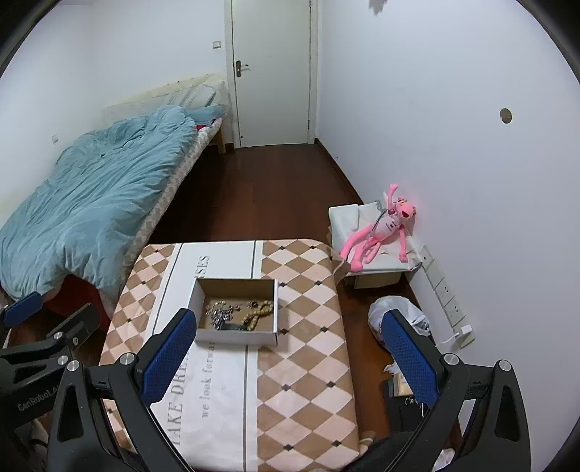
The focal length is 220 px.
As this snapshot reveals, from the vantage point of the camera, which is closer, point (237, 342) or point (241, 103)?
point (237, 342)

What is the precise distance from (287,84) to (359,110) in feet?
3.90

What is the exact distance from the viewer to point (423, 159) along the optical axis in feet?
2.43

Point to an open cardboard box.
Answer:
[274,291]

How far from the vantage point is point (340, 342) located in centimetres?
42.3

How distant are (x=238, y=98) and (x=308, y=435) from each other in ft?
8.54

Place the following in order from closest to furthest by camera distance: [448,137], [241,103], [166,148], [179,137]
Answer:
1. [448,137]
2. [166,148]
3. [179,137]
4. [241,103]

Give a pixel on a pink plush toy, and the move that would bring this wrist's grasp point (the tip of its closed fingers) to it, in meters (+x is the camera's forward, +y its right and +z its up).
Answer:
(381, 229), offset (0.816, 0.418, 0.117)

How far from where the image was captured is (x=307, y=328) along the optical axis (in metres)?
0.45

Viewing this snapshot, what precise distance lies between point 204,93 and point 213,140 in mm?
595

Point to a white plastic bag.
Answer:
[399, 309]

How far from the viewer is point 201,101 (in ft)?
5.79

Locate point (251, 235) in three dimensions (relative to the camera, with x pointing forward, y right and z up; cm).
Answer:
(134.0, -21.9, 7.1)

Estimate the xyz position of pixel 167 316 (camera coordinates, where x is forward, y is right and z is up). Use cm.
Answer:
(45.8, -28.5, -16.3)

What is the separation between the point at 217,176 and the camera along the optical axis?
1.89m

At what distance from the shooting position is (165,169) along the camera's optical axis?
0.86m

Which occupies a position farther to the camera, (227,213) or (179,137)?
(227,213)

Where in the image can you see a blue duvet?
[83, 203]

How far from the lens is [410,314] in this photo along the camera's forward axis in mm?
745

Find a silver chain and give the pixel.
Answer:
(219, 312)

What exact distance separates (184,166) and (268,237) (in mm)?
654

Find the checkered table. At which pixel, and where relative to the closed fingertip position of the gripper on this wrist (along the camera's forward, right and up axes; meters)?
(301, 363), offset (0.265, 0.025, -0.190)

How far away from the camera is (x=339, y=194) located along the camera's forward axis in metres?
1.68
